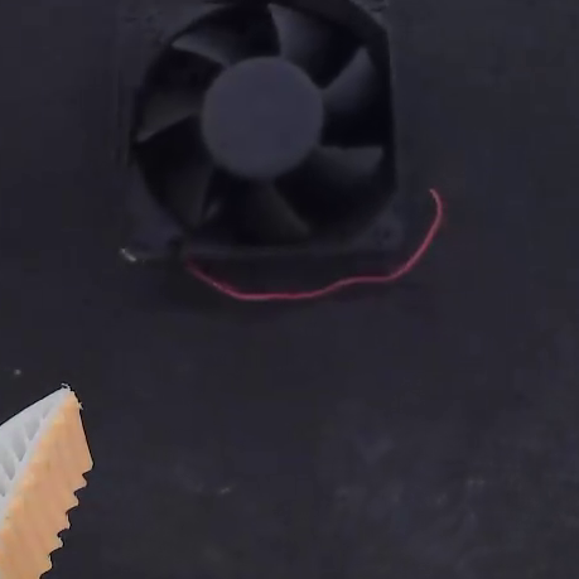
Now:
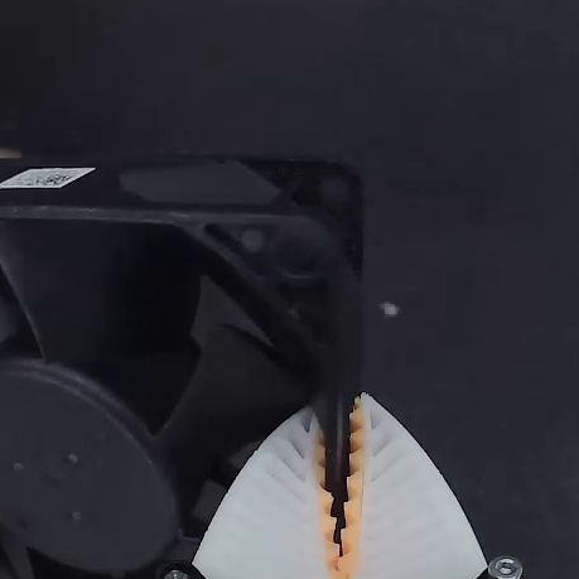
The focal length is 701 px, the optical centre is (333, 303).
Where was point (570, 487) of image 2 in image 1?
[360, 458]
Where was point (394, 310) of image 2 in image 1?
[134, 257]
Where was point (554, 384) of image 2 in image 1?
[327, 334]
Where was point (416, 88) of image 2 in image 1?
[167, 10]
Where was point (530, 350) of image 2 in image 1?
[294, 295]
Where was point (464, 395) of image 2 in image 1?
[220, 352]
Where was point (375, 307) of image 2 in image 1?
[113, 253]
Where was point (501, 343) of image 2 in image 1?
[259, 289]
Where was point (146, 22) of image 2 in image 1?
out of view
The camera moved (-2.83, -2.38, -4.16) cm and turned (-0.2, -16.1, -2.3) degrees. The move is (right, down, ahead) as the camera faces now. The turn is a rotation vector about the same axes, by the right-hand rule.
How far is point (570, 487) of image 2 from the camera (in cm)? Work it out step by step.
Same point in image 1: (360, 458)
Lens distortion: too large to triangulate
Estimated depth ≈ 29.4 cm
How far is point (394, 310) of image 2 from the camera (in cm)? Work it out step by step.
Same point in image 1: (134, 257)
Lens distortion: too large to triangulate
Estimated depth ≈ 31.1 cm
